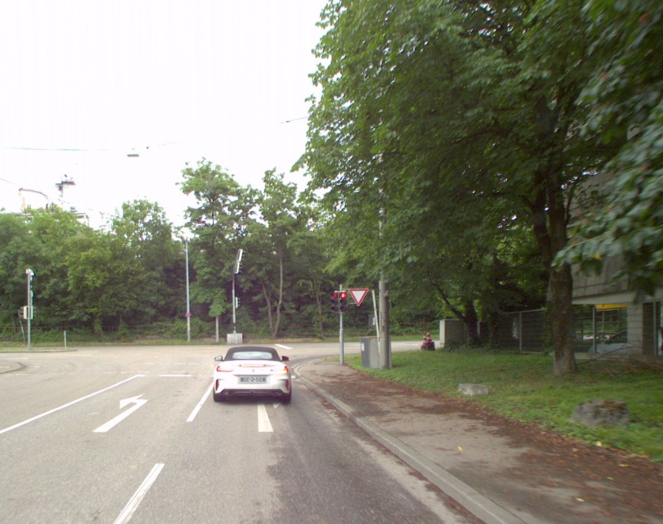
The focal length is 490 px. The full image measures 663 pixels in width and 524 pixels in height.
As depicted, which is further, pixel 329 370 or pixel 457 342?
pixel 457 342

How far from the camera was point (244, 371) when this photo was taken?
10.7 m

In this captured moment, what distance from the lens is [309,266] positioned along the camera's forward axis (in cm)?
4673

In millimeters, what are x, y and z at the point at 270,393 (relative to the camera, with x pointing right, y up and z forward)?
(-1462, -3004, 11024)

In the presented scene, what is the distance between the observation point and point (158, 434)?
705cm

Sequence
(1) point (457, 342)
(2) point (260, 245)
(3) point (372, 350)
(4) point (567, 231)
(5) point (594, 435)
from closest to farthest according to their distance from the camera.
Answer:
(4) point (567, 231) < (5) point (594, 435) < (3) point (372, 350) < (1) point (457, 342) < (2) point (260, 245)

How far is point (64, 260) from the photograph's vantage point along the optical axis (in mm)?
42124

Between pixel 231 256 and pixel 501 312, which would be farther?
pixel 231 256

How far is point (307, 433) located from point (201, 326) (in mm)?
40591

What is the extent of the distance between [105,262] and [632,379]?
4228 cm

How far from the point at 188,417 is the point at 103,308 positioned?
37.9 metres

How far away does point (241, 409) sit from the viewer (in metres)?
9.76

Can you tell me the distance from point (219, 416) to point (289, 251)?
37.5 m

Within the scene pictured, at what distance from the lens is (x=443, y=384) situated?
40.7 feet

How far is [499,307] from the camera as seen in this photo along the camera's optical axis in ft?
81.6

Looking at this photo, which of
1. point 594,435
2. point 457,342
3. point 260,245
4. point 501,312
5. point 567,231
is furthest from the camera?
point 260,245

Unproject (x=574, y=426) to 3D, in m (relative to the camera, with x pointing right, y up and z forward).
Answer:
(3.22, -2.23, 7.03)

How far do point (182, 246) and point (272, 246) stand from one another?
1194 centimetres

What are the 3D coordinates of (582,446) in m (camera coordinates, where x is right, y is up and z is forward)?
(2.91, -2.18, 6.13)

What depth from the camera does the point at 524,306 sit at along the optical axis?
27426 millimetres

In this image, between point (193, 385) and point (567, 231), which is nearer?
point (567, 231)

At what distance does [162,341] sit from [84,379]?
2934cm

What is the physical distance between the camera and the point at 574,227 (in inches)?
236
